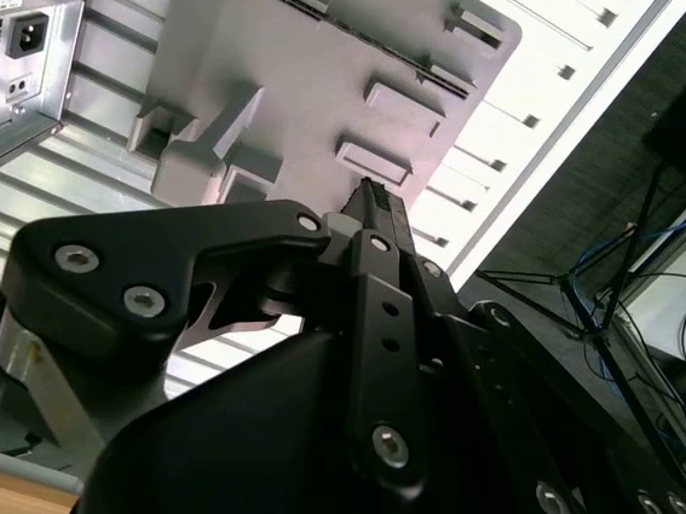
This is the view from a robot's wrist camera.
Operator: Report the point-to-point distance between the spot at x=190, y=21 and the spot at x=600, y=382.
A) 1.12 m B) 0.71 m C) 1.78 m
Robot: C
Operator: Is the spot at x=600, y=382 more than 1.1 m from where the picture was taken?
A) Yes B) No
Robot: A
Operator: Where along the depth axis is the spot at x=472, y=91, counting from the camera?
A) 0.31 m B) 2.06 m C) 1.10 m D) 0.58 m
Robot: A
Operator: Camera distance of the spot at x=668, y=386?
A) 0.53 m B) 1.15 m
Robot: B
